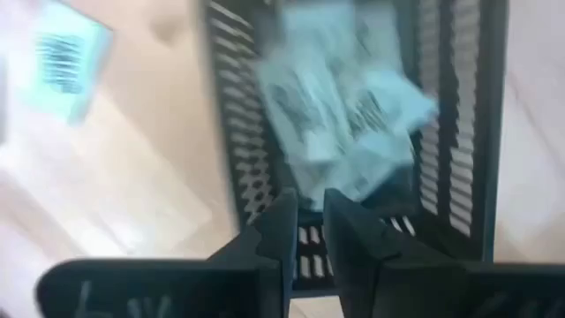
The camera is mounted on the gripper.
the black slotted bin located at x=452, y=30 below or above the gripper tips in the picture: Above.
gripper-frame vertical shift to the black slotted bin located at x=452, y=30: Up: 6 centimeters.
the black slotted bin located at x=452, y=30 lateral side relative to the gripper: Right.
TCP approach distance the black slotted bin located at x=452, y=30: 4 centimeters.
